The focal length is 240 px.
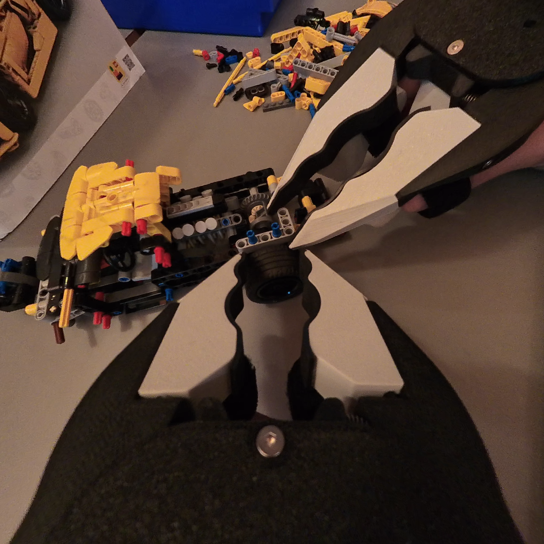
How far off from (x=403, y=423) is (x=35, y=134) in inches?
13.77

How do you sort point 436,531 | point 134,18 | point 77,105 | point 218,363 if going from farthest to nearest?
point 134,18 → point 77,105 → point 218,363 → point 436,531

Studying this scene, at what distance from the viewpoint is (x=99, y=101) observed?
0.897ft

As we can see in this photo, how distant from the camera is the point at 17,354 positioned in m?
0.184

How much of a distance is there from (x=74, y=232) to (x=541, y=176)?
343 millimetres

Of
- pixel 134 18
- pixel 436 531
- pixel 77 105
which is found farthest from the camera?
pixel 134 18

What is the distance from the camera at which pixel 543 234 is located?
0.174 m

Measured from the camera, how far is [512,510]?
120mm

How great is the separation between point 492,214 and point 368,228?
0.096 metres

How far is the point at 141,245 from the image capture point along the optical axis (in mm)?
145

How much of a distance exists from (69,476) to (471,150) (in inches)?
6.41

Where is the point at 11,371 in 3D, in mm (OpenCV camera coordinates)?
(-195, 75, 180)

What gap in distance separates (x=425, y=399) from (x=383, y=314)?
1.27 inches

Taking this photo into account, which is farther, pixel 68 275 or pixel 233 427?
pixel 68 275

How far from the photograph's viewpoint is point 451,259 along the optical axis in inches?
6.88

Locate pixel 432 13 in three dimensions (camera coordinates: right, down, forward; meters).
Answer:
(0.073, -0.117, 0.108)

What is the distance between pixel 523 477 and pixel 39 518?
0.207 metres

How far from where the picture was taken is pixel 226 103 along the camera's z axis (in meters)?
0.271

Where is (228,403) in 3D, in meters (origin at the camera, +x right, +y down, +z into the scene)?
(-0.028, 0.085, 0.153)

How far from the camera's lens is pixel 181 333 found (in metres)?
0.080

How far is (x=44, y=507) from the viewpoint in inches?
1.73

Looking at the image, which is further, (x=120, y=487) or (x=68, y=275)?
(x=68, y=275)

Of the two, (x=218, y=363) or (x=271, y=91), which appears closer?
(x=218, y=363)
